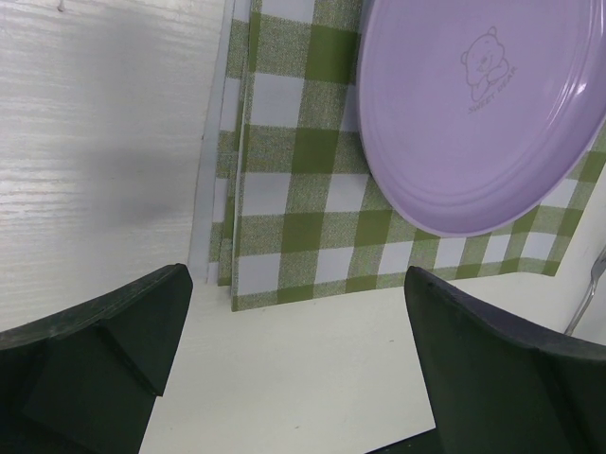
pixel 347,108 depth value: 19.6 centimeters
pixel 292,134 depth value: 19.0 centimeters
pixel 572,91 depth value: 24.6 centimeters
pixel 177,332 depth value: 13.8 centimeters
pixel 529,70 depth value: 23.1 centimeters
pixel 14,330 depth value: 7.8 centimeters
